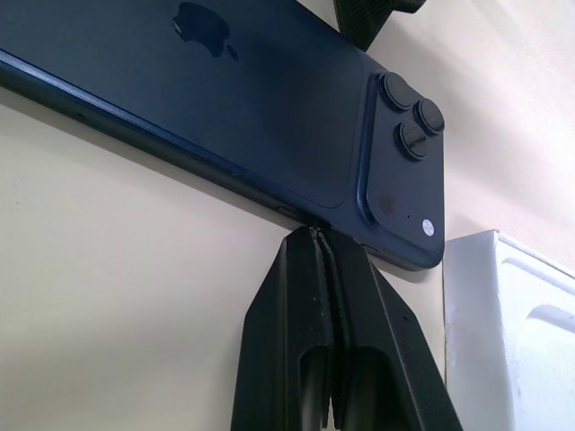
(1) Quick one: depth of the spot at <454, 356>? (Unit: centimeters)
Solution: 11.5 cm
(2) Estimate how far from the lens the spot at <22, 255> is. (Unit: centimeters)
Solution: 7.0 cm
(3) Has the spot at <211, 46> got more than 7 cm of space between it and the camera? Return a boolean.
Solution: True
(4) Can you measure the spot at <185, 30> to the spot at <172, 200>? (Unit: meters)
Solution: 0.044 m
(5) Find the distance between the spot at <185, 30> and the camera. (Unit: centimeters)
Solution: 9.0 cm
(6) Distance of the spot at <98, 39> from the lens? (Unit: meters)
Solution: 0.077 m
